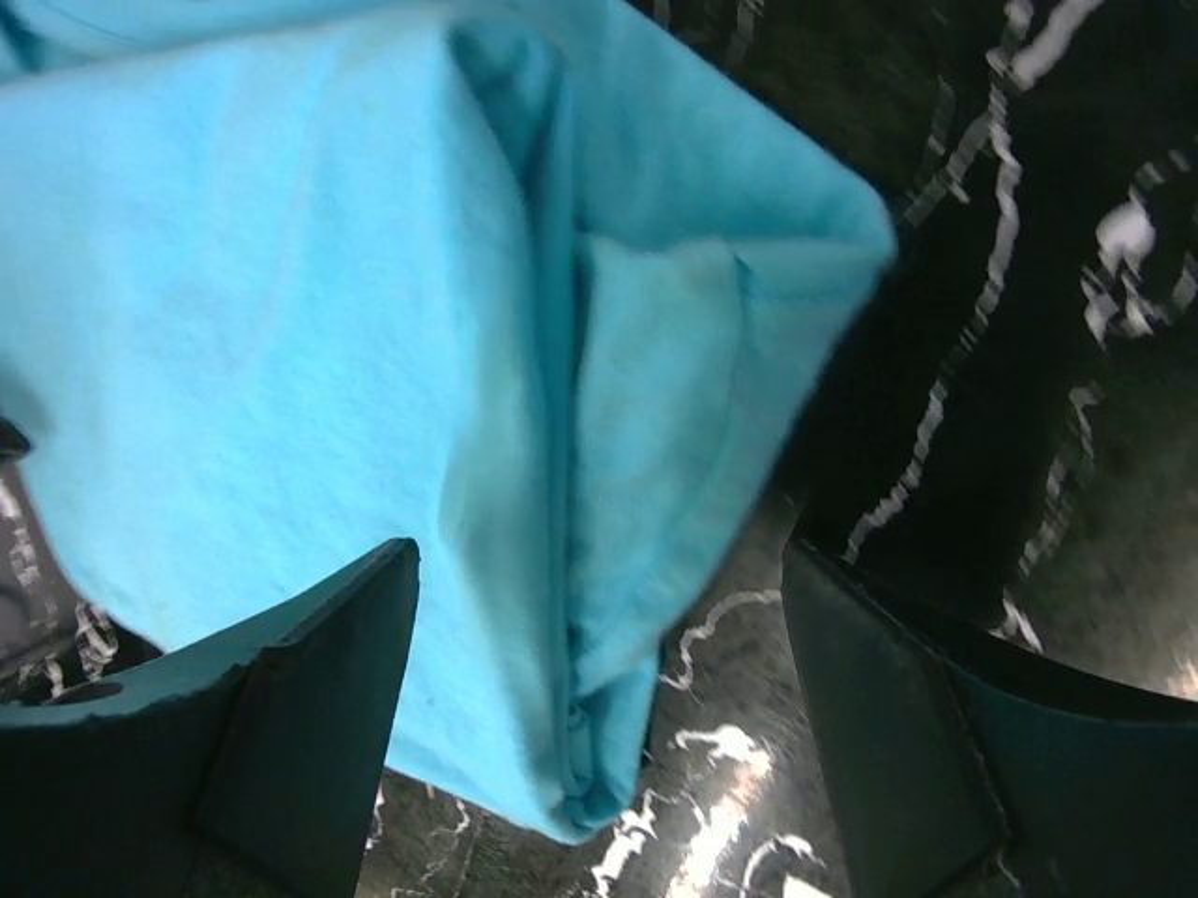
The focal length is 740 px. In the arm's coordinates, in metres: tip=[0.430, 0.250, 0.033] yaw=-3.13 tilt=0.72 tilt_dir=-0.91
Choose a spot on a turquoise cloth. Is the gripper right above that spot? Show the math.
Turquoise cloth: pixel (472, 279)
Going straight down, the gripper lands at: (598, 551)
Gap right in the picture: about -0.013 m
Gap up in the picture: about 0.055 m
Picture right, in the arm's axes = (cos(yaw), sin(yaw)) = (cos(-3.13), sin(-3.13)) = (-1.000, -0.012)
Picture up, in the arm's axes = (-sin(yaw), cos(yaw)) = (0.012, -1.000)
Move = gap right * picture right + gap up * picture up = -0.013 * (-1.000, -0.012) + 0.055 * (0.012, -1.000) = (0.014, -0.055) m
Goal = tip + move = (0.430, 0.250) + (0.014, -0.055) = (0.444, 0.195) m
Length of the move = sqrt(0.014^2 + (-0.055)^2) = 0.057 m
Lined up (within 0.02 m)? 0.057 >= 0.02, so no
